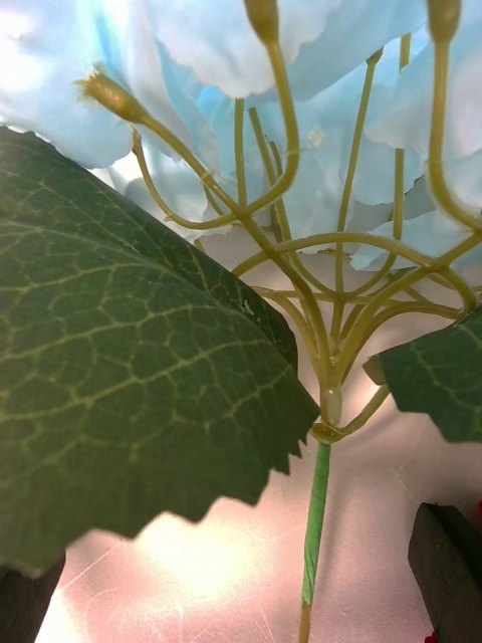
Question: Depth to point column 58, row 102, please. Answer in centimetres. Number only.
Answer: 6.0

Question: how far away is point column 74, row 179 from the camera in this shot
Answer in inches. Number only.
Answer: 2.8

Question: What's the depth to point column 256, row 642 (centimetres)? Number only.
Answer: 10.5

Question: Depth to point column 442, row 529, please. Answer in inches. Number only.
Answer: 3.5

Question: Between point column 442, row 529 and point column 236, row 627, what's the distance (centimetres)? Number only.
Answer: 6.1

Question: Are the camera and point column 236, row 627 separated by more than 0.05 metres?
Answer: Yep

